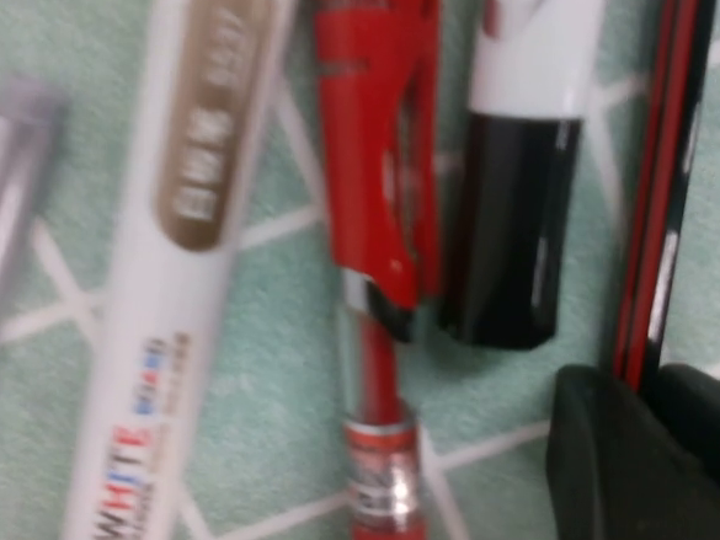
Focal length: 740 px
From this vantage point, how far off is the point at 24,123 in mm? Around 97 mm.
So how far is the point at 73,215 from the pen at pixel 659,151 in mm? Approximately 80 mm.
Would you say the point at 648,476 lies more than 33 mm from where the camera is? Yep
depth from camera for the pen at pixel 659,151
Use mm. The pen at pixel 659,151 sits about 101 mm away.
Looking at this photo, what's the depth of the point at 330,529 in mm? Close to 123 mm.
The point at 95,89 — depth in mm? 97 mm or so.
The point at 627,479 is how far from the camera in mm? Its depth is about 80 mm.
